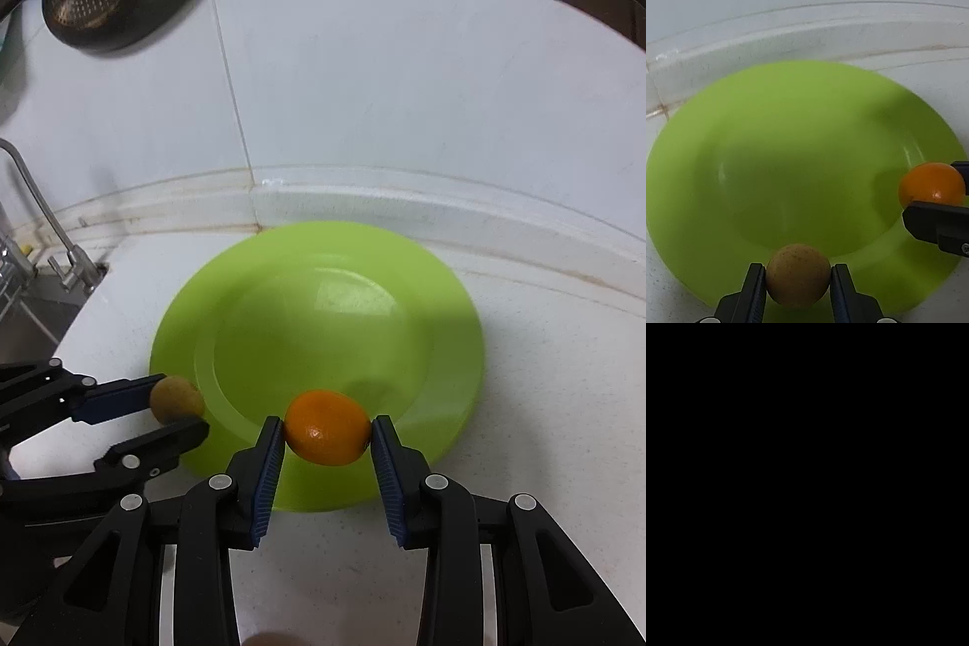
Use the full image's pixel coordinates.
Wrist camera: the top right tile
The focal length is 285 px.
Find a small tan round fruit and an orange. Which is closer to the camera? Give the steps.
Small tan round fruit: pixel (798, 274), depth: about 10.2 cm
Orange: pixel (932, 183), depth: about 12.3 cm
Depths: 10.2 < 12.3
Closer to the camera: small tan round fruit
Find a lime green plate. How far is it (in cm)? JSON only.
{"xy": [782, 145], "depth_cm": 19.7}
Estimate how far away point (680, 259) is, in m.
0.137
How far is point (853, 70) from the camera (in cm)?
22.7
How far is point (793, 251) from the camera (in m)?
0.109
